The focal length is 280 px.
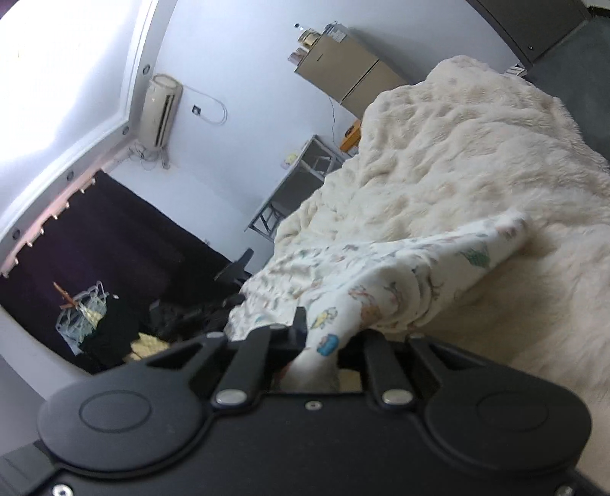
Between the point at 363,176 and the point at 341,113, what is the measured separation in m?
1.65

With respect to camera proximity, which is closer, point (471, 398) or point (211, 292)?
point (471, 398)

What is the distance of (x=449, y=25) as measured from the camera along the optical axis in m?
1.27

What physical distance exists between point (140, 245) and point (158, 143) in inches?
48.67

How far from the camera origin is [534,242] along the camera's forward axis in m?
0.19

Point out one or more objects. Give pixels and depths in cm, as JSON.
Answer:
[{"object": "metal-frame table", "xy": [297, 183], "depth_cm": 232.1}, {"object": "dark curtain", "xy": [95, 248], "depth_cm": 190.3}, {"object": "blanket", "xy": [477, 172], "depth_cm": 30.0}]

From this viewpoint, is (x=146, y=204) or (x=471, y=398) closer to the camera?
(x=471, y=398)

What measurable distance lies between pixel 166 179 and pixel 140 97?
3.346 feet

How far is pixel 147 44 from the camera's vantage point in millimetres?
1723

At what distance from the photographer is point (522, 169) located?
24.3 centimetres

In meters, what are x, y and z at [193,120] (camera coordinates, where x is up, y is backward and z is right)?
(1.311, -2.472, -1.233)

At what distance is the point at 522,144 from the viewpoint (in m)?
0.26

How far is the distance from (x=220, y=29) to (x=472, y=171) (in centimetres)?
241.3

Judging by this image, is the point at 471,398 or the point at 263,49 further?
the point at 263,49

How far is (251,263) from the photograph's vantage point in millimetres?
2804

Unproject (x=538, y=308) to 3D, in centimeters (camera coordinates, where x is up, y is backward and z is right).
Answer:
(-4.4, -16.0, 16.7)

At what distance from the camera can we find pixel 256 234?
9.591ft

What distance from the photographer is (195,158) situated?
283.4cm
